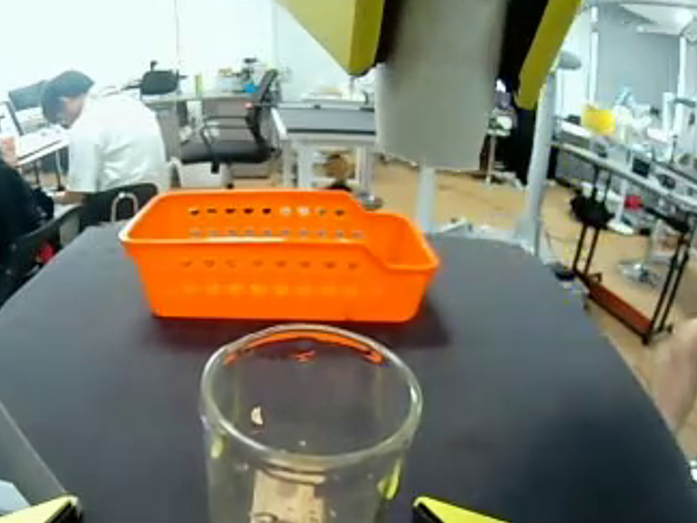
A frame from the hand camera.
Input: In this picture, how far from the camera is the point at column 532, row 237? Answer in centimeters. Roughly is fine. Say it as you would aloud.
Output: two hundred thirty-nine centimetres
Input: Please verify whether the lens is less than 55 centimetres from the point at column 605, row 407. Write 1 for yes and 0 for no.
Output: 1
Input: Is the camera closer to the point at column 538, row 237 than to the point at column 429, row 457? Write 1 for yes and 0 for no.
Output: 0
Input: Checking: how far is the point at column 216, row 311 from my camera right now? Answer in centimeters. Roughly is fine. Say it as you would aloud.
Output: forty-two centimetres
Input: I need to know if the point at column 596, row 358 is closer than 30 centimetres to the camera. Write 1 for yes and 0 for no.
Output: 0
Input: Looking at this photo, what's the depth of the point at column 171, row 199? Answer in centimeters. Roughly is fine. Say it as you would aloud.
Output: fifty centimetres
